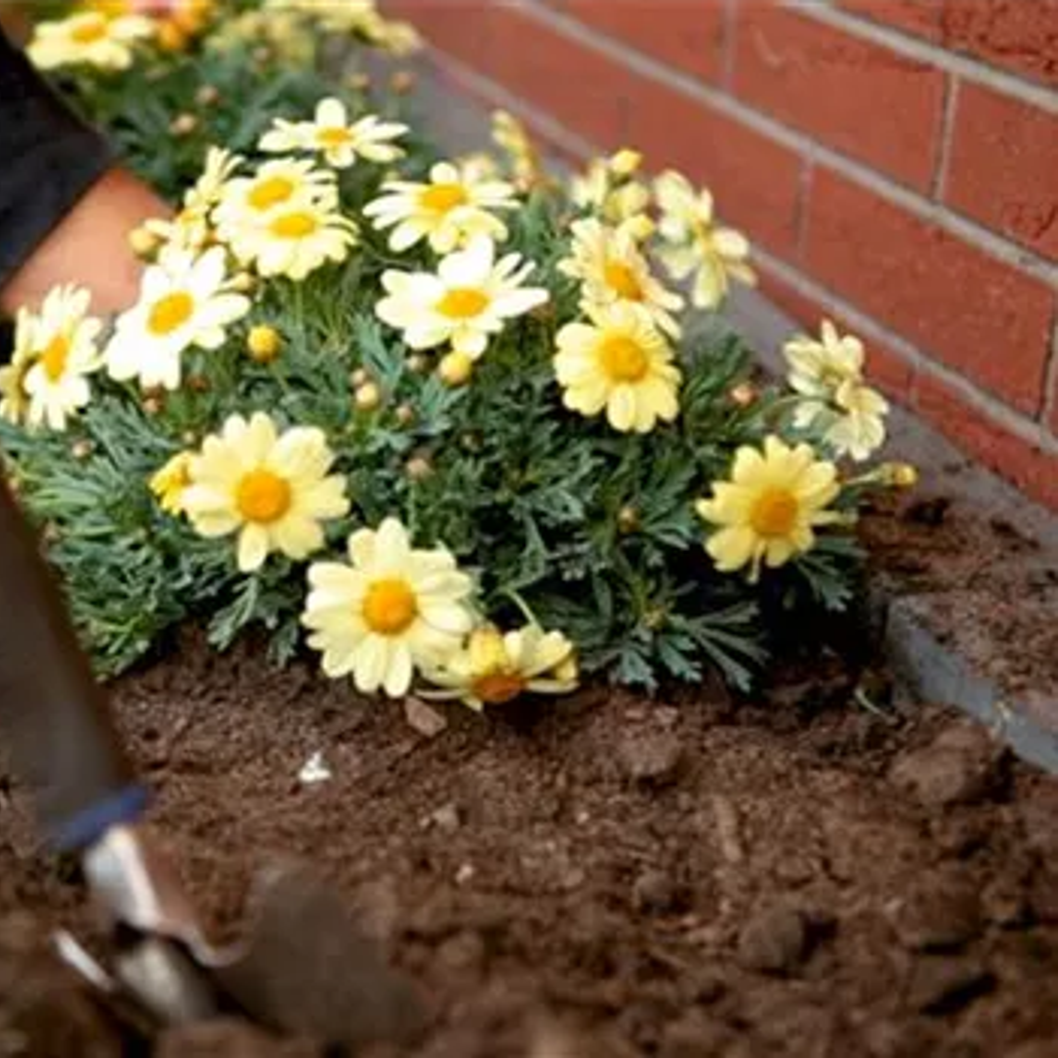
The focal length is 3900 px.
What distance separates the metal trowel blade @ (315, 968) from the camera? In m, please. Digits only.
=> 0.989
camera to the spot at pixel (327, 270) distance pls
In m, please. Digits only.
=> 1.268
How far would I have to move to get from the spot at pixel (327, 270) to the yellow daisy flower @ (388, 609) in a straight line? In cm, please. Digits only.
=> 14.6
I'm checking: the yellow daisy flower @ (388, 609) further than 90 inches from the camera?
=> No.
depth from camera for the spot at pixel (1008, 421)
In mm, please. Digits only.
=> 1365
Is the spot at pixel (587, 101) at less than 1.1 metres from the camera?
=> No.
